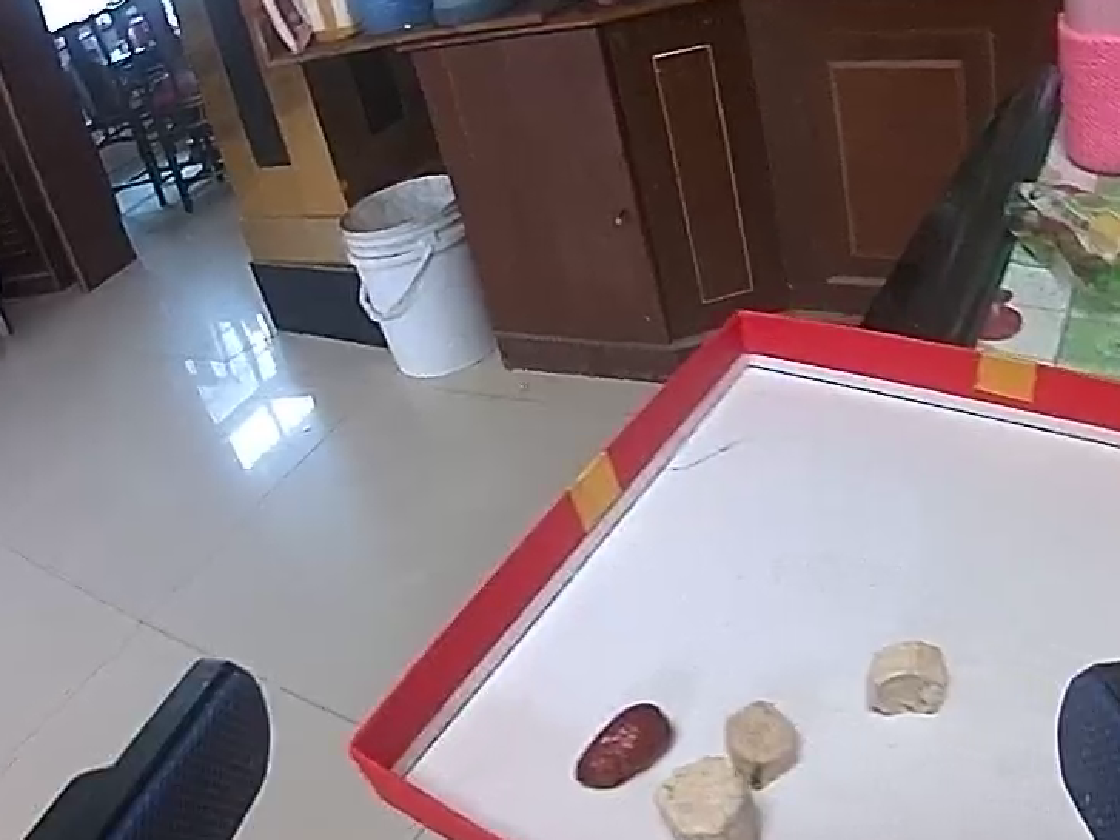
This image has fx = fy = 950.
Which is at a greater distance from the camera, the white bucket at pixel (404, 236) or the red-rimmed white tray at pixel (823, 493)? The white bucket is farther.
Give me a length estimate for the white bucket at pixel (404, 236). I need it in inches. Best guess, 17.1 inches.
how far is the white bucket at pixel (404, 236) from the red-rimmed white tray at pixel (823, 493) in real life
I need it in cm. About 166.4 centimeters, straight-line.
